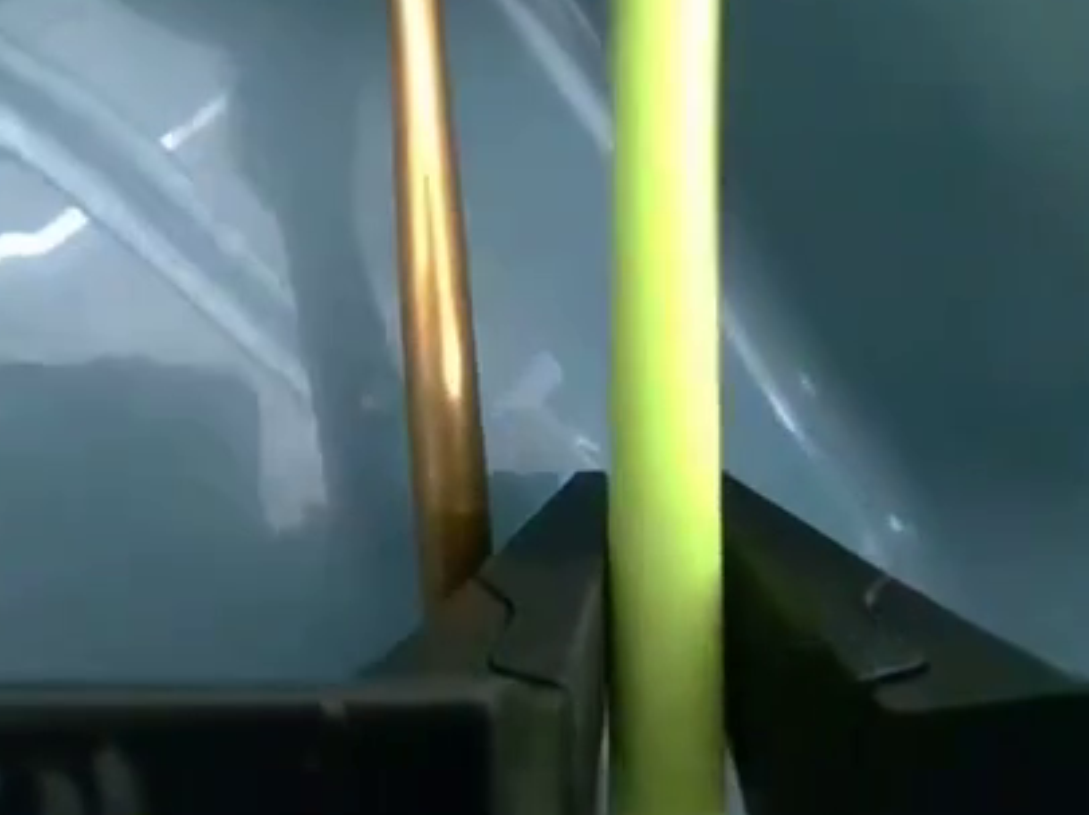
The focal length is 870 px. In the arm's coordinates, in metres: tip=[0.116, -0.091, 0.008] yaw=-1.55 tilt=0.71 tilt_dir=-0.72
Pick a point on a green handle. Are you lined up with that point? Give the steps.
Green handle: at (663, 272)
Spot straight below the gripper: (540, 498)
Gap right in the picture ≈ -0.022 m (measured in the arm's xy plane; from this camera angle, the point appears right of the landing spot)
Gap up in the picture ≈ 0.020 m
Picture right, in the arm's axes = (cos(yaw), sin(yaw)) = (cos(-1.55), sin(-1.55)) = (0.021, -1.000)
Picture up, in the arm's axes = (-sin(yaw), cos(yaw)) = (1.000, 0.021)
Move = gap right × picture right + gap up × picture up = -0.022 × (0.021, -1.000) + 0.020 × (1.000, 0.021) = (0.020, 0.022) m
Goal = tip + move = (0.116, -0.091) + (0.020, 0.022) = (0.136, -0.069) m
Length of the move = √(0.020² + 0.022²) = 0.030 m
Lined up (within 0.02 m)? 0.030 ≥ 0.02, so no
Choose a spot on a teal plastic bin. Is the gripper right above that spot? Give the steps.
Teal plastic bin: at (1044, 272)
Spot straight below the gripper: (540, 498)
Gap right in the picture ≈ 0.055 m
Gap up in the picture ≈ 0.033 m
Picture right, in the arm's axes = (cos(yaw), sin(yaw)) = (cos(-1.55), sin(-1.55)) = (0.021, -1.000)
Picture up, in the arm's axes = (-sin(yaw), cos(yaw)) = (1.000, 0.021)
Move = gap right × picture right + gap up × picture up = 0.055 × (0.021, -1.000) + 0.033 × (1.000, 0.021) = (0.034, -0.054) m
Goal = tip + move = (0.116, -0.091) + (0.034, -0.054) = (0.150, -0.145) m
Length of the move = √(0.034² + (-0.054)²) = 0.064 m
Lined up (within 0.02 m)? 0.064 ≥ 0.02, so no
